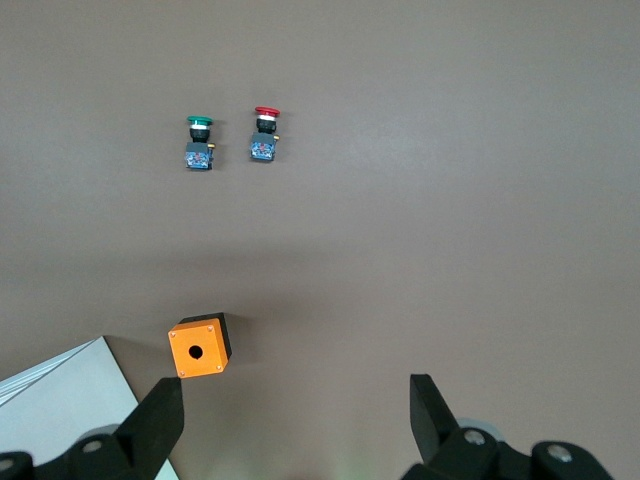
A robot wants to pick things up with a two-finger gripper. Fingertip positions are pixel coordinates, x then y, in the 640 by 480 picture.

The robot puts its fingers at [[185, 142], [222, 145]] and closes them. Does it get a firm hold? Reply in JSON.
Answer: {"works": true}

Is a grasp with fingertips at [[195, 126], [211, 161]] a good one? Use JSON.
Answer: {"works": false, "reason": "too_narrow"}

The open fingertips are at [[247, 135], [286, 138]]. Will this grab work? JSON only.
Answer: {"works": true}

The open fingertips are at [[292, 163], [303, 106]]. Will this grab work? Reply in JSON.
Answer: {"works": false, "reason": "misses"}

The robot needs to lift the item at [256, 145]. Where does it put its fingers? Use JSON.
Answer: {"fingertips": [[249, 133], [285, 136]]}

